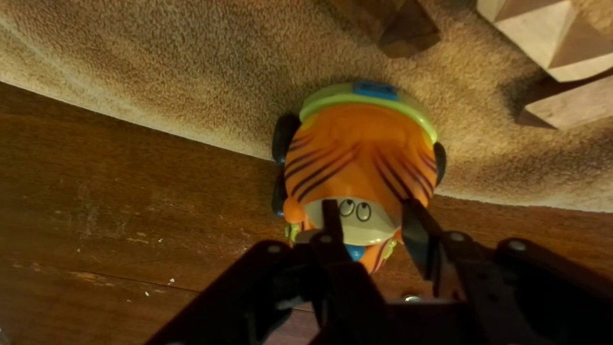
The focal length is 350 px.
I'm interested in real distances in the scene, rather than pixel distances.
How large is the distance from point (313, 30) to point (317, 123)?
48mm

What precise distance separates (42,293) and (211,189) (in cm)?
25.4

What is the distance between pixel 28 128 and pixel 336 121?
0.229 m

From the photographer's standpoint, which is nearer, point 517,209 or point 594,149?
point 594,149

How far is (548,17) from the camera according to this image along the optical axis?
14.6cm

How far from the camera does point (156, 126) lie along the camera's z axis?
0.755 ft

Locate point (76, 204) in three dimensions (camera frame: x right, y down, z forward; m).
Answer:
(-0.190, 0.024, 0.287)

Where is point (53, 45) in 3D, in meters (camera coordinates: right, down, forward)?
(-0.142, -0.072, 0.196)

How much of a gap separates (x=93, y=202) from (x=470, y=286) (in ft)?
0.948

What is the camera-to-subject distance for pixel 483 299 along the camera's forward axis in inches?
3.44

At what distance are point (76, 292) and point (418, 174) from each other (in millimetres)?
362

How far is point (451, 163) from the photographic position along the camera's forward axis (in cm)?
21.3

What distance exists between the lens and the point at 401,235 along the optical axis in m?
0.169

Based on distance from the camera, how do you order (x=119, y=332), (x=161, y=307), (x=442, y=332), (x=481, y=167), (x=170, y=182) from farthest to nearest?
(x=119, y=332)
(x=161, y=307)
(x=170, y=182)
(x=481, y=167)
(x=442, y=332)

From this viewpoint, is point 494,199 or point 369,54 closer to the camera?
point 369,54

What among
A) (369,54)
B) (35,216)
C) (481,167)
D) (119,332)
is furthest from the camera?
(119,332)

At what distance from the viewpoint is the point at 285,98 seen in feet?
0.666

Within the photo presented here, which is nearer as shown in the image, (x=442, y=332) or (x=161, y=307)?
(x=442, y=332)

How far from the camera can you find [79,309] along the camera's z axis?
37.0 centimetres

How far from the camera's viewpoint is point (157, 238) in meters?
0.295

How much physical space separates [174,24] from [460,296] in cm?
18.4

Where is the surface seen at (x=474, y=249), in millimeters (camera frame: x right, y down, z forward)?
(56, 25, 119)

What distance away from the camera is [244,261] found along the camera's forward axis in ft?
0.369
